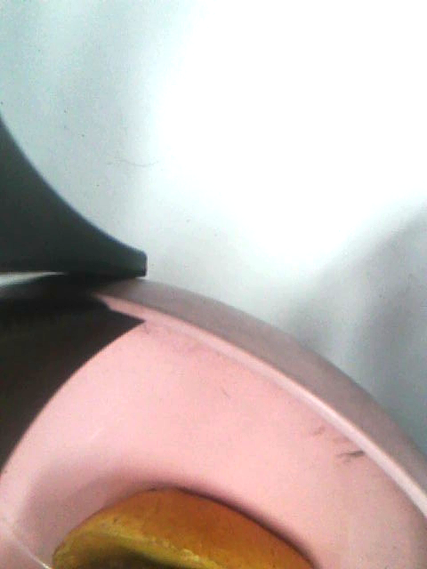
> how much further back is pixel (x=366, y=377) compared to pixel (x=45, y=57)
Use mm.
Approx. 63 mm.
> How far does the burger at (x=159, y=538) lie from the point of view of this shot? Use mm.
Approx. 142 mm.
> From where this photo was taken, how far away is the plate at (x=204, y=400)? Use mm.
Approx. 133 mm.
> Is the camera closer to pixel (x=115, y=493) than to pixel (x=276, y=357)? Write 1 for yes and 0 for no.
0
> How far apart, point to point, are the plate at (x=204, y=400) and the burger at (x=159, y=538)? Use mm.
Approx. 40 mm.
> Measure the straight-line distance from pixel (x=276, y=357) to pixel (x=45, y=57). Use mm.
Approx. 183 mm.
